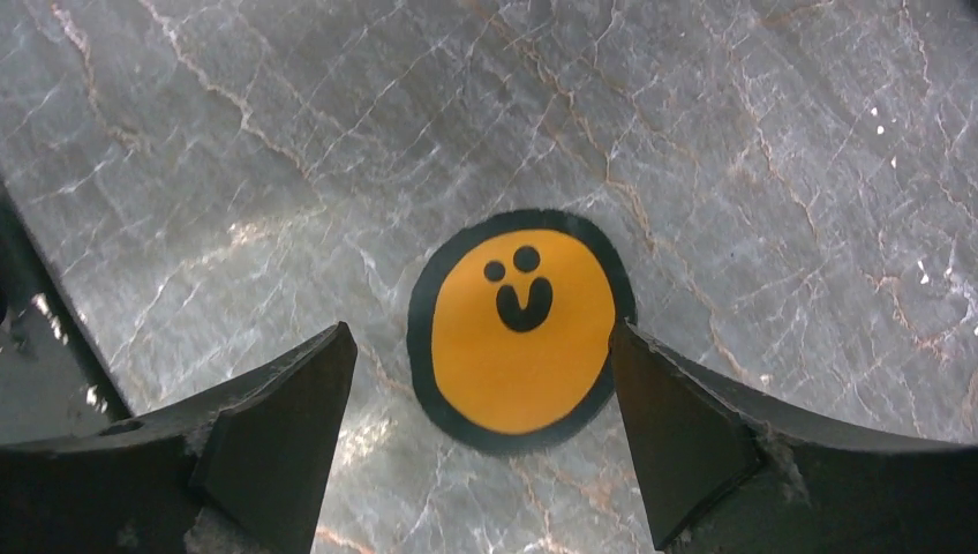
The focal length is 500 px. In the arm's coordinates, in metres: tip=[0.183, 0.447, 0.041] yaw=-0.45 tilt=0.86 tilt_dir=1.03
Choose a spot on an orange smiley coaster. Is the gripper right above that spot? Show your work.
Orange smiley coaster: at (520, 297)
Spot straight below the gripper: (473, 322)
Offset right in the image ≈ 0.017 m
Offset up in the image ≈ 0.008 m
Image right, in the arm's axes = (cos(yaw), sin(yaw)) = (cos(-0.45), sin(-0.45)) = (0.900, -0.435)
Image up, in the arm's axes = (-sin(yaw), cos(yaw)) = (0.435, 0.900)
Move = offset right * image right + offset up * image up = 0.017 * (0.900, -0.435) + 0.008 * (0.435, 0.900) = (0.019, 0.000) m
New position = tip + move = (0.183, 0.447) + (0.019, 0.000) = (0.202, 0.447) m
Length of the move = sqrt(0.019^2 + 0.000^2) = 0.019 m
Lined up (within 0.02 m)? 0.019 < 0.02, so yes
